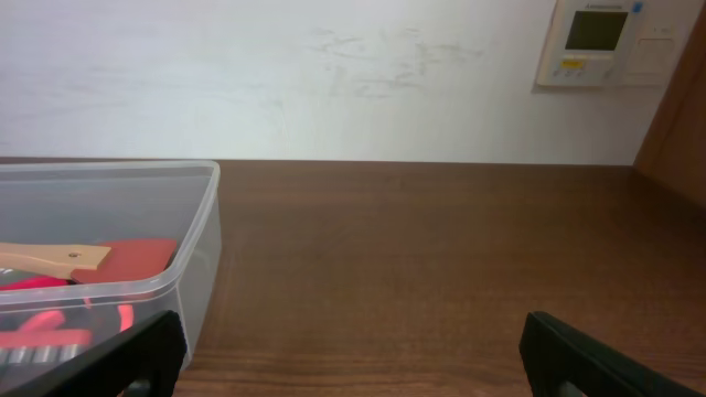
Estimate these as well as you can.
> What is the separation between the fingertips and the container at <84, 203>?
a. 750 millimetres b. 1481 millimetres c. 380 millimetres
c. 380 millimetres
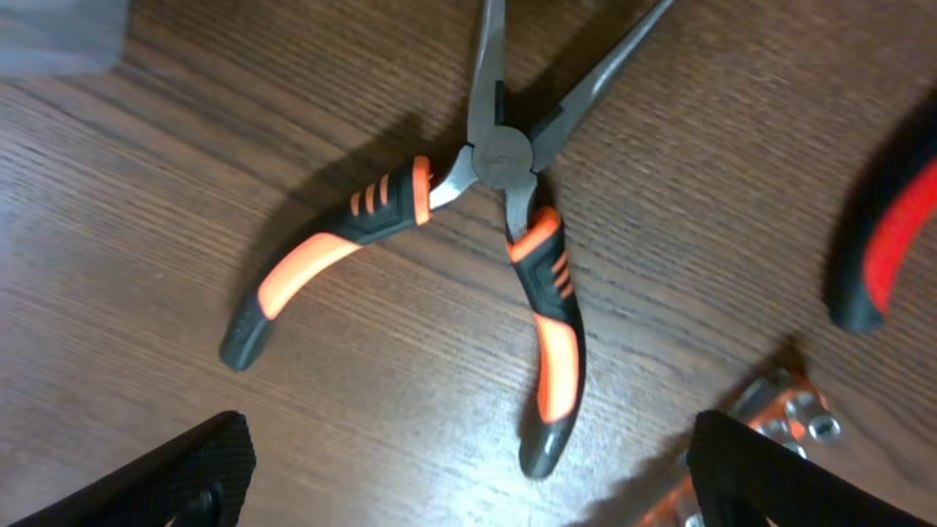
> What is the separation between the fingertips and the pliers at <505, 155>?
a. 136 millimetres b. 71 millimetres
b. 71 millimetres
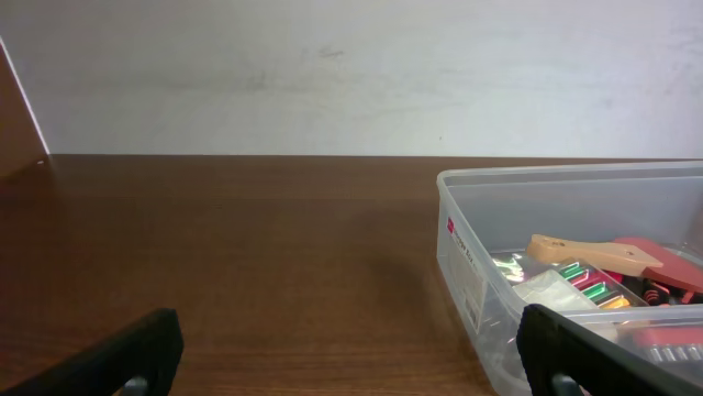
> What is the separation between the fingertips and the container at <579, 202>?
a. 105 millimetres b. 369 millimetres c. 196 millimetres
b. 369 millimetres
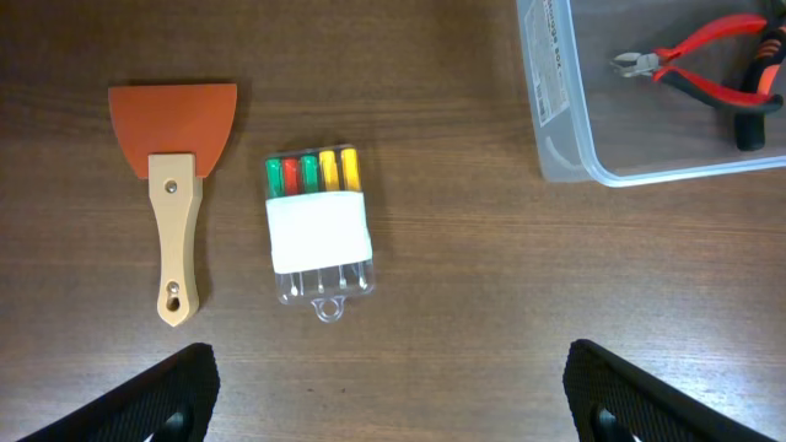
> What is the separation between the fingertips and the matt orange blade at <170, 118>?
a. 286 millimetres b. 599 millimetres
a. 286 millimetres
